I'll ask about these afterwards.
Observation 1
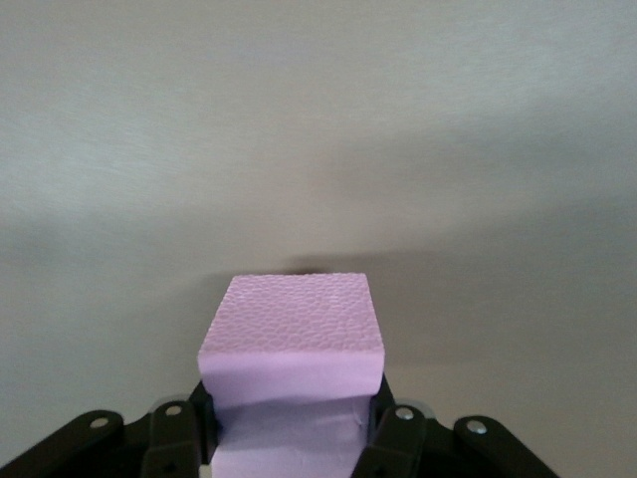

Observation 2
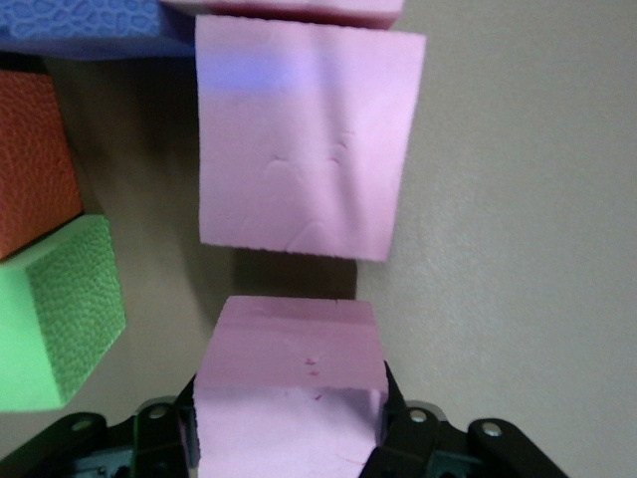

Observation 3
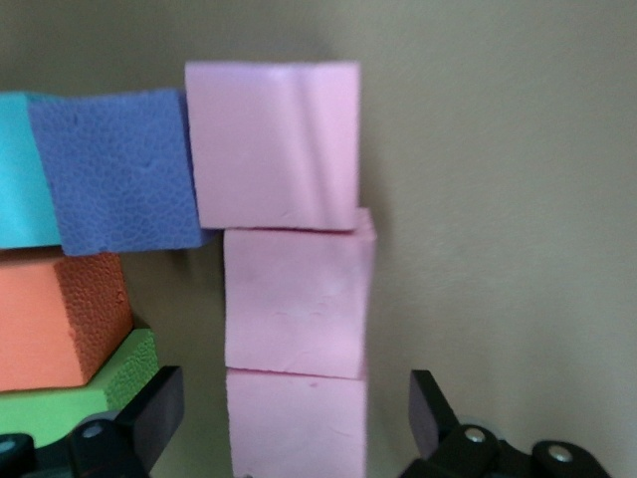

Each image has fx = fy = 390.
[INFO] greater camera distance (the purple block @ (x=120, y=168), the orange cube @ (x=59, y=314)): orange cube
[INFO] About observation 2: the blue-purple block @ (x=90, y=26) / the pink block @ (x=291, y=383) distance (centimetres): 11
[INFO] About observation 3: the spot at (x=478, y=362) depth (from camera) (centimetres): 23
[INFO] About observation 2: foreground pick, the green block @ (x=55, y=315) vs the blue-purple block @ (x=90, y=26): blue-purple block
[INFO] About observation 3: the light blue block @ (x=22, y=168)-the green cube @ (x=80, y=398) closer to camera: light blue block
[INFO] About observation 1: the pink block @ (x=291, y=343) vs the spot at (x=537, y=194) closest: pink block @ (x=291, y=343)
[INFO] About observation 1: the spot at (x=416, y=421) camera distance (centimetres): 11
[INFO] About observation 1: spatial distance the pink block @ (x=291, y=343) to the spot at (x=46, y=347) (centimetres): 18
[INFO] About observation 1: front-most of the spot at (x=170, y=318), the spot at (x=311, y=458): spot at (x=311, y=458)
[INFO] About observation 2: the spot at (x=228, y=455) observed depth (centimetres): 12
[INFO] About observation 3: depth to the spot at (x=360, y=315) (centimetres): 16
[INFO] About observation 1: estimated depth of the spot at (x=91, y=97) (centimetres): 19
